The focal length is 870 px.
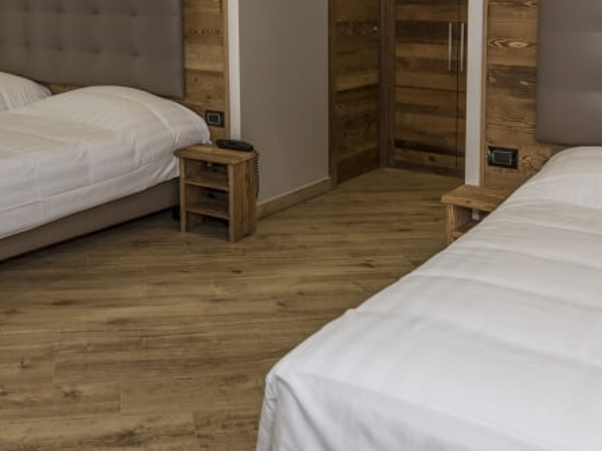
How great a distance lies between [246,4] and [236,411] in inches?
94.2

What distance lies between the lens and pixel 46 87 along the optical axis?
5.20 meters

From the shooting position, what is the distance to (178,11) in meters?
4.43

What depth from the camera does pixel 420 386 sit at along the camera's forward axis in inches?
64.8

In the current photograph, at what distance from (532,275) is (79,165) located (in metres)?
2.33

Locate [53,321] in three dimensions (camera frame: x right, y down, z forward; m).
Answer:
(-0.96, 0.38, 3.33)

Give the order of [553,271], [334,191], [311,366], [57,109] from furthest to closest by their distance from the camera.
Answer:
[334,191], [57,109], [553,271], [311,366]

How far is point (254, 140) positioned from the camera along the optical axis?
4.58 m

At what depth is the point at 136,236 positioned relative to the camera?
173 inches

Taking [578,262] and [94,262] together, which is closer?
[578,262]

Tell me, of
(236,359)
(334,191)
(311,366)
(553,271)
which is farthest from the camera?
(334,191)

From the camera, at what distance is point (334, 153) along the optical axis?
527cm

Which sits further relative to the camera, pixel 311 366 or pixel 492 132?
pixel 492 132

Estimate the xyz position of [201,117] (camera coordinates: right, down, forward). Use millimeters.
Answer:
(-530, -577, 4572)

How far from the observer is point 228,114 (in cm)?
449

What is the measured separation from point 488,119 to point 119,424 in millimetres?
1970

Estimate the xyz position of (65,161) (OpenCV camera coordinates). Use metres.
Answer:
(-1.05, -0.28, 3.81)

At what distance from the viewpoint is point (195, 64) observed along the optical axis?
4520mm

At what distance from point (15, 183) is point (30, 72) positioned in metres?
1.81

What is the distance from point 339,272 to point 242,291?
1.63 ft

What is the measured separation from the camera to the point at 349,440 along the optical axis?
1671 millimetres

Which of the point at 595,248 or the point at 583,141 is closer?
the point at 595,248

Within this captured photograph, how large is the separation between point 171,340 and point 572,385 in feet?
5.97
